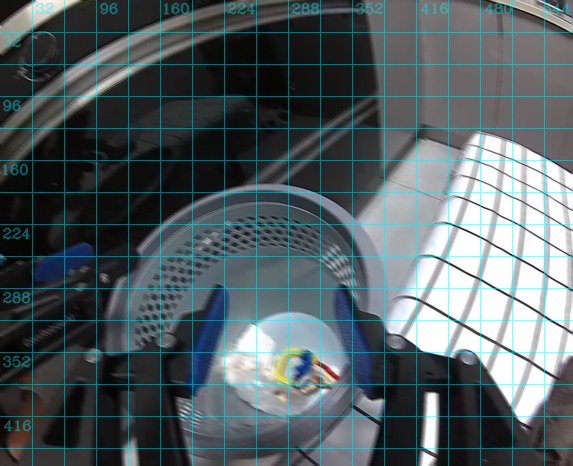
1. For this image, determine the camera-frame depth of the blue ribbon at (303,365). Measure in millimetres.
347 mm
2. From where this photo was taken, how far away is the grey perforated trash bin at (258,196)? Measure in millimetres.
281 mm
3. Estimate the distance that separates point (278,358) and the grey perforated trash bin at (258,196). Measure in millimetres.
271 mm
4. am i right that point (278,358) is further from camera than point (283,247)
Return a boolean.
true
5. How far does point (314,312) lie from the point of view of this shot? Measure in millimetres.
420 mm
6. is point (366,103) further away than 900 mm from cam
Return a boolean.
false
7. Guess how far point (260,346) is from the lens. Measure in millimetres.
406 mm
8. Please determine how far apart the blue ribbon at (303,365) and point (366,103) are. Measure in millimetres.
632 mm
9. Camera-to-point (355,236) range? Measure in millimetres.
200 mm
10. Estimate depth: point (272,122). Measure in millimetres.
408 mm
